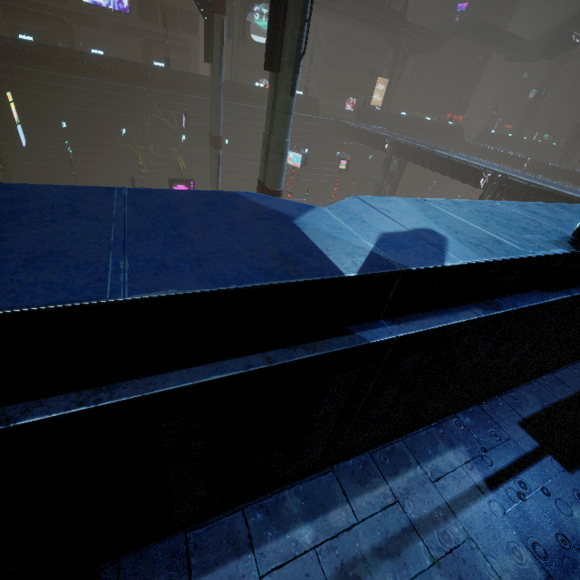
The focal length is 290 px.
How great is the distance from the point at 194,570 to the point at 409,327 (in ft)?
7.01

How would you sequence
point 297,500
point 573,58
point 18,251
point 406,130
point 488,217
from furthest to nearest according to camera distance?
point 573,58 > point 406,130 > point 488,217 > point 297,500 > point 18,251

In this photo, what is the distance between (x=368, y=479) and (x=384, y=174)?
38858mm

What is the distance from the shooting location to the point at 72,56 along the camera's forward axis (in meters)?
29.2

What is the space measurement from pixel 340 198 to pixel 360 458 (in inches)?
2077

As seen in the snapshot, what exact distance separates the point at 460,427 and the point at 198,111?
1653 inches

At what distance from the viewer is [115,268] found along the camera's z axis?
1154 millimetres

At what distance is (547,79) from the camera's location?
5962cm

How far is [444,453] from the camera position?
2.90m

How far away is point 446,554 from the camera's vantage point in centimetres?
223

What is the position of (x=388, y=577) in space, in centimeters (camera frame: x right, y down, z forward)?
(70, 205, 207)

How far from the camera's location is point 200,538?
2064 mm

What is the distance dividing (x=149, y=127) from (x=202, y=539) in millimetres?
42137

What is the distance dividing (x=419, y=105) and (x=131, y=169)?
56.6 m

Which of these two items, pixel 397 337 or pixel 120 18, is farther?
pixel 120 18

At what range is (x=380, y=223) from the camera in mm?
2133

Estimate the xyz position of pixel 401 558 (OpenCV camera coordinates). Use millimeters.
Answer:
(836, 2007, 2166)

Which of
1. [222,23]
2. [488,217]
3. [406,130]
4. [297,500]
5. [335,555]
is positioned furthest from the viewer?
[406,130]

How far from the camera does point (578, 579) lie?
225cm

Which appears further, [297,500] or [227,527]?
[297,500]

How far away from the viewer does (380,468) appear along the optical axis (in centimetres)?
268

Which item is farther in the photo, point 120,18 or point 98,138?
point 120,18

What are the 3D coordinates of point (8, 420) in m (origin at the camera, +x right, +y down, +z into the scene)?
(-0.94, 0.44, 0.97)
